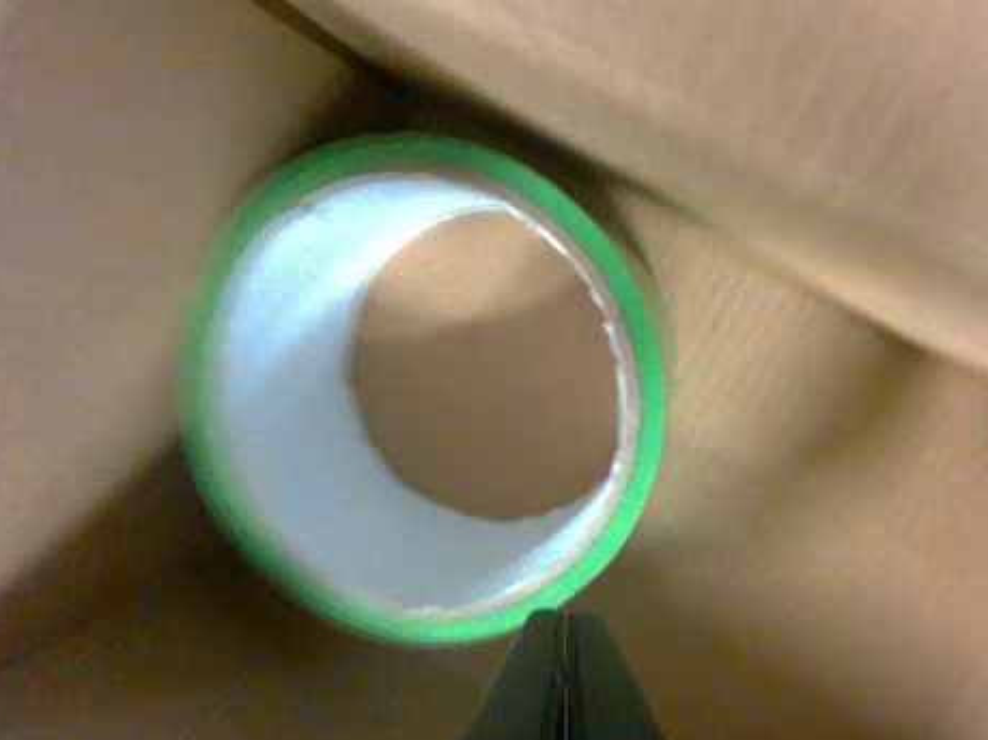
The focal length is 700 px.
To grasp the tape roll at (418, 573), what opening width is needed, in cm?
To grasp the tape roll at (418, 573), the gripper must open about 9.0 cm.

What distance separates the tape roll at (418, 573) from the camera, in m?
Measured from the camera, the tape roll at (418, 573) is 0.144 m away.

